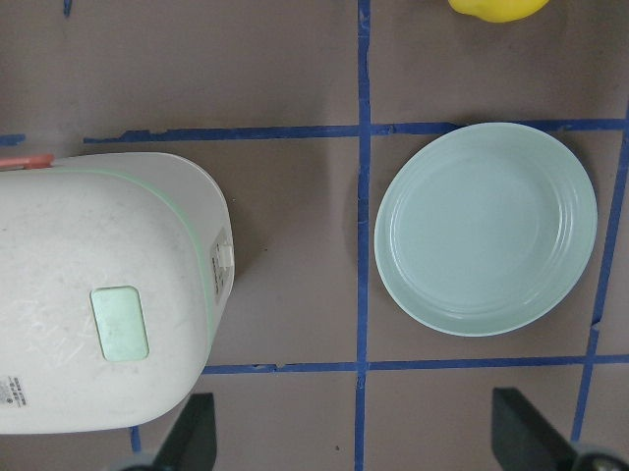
Camera distance of the cooker at column 108, row 255? Give it in cm.

24.1

I want to know how far the spot at column 76, row 356 is from the camera. Give it in cm.

25.7

I want to know how far the spot at column 388, row 443 is from the camera. Give it in cm.

49.8

What's the distance from my viewpoint to the spot at column 489, row 41? Give it in cm.

38.3

What distance is there between the spot at column 568, row 227 and the cooker at column 108, row 255? Give it in cm.

38.4

Work out how far the spot at column 5, row 64 is from the camera's viewpoint. Give it in cm.

38.3

What's the length of the vector from the spot at column 490, row 203 to the spot at column 388, row 443? Give it in cm.

28.3

